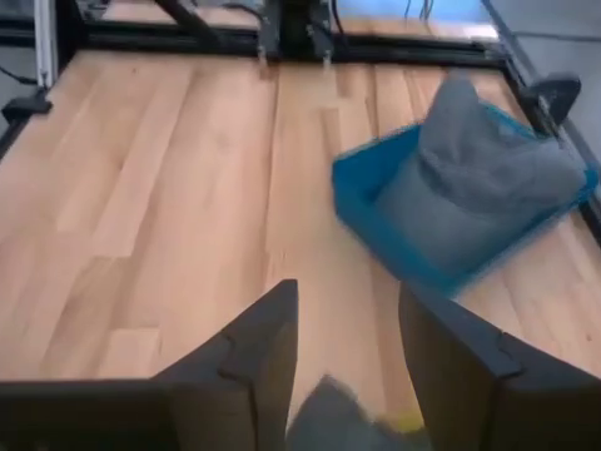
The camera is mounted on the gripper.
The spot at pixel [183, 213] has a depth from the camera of 46.9 centimeters.
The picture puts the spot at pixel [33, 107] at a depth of 57.3 centimeters.
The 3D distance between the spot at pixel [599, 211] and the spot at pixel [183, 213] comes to 49.4 centimeters.
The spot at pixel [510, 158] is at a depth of 40.0 centimeters.
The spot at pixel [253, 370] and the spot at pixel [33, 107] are 65.5 centimeters apart.
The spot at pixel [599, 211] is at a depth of 47.4 centimeters.
